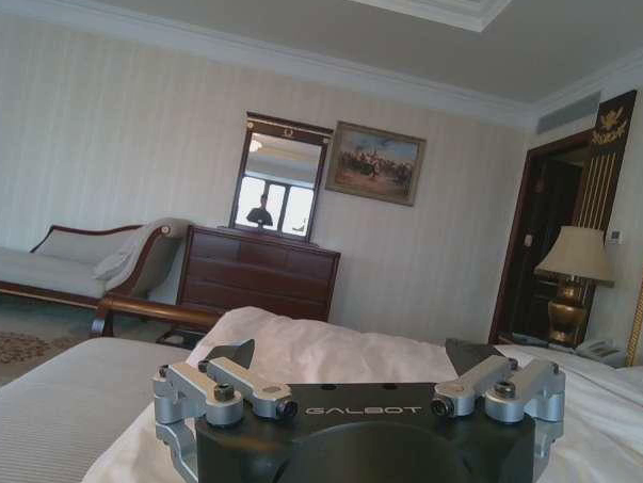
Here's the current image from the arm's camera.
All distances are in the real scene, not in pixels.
Question: Pixel (96, 266) from pixel (416, 166), distance?
Answer: 269 cm

Question: Pixel (289, 316) from pixel (10, 324), distance?
Answer: 184 cm

Question: Pixel (389, 5) from pixel (209, 153), distance?
Answer: 181 cm

Question: Nearer to camera: pixel (289, 316), or pixel (416, 166)?
Answer: pixel (289, 316)

Question: I'm checking: pixel (96, 266) further than 540 cm from the camera?
Answer: no

Question: which is deeper pixel (572, 257) or pixel (209, 153)
Answer: pixel (209, 153)

Question: What's the distance from my viewpoint to pixel (389, 5)?
Answer: 269 cm

